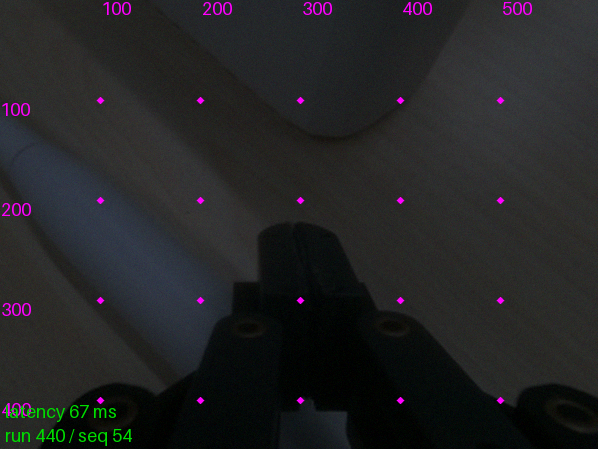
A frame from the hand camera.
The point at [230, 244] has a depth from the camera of 14 cm.
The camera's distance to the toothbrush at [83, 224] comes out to 12 cm.
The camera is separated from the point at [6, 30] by 16 cm.
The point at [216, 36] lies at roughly 15 cm from the camera.
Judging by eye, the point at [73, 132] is 14 cm from the camera.
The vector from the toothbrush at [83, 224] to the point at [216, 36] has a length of 8 cm.
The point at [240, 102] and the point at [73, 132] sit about 6 cm from each other.
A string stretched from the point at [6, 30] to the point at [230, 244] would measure 13 cm.
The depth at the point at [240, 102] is 16 cm.
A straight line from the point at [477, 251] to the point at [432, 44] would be 7 cm long.
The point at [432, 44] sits 14 cm from the camera.
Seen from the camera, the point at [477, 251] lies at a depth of 15 cm.
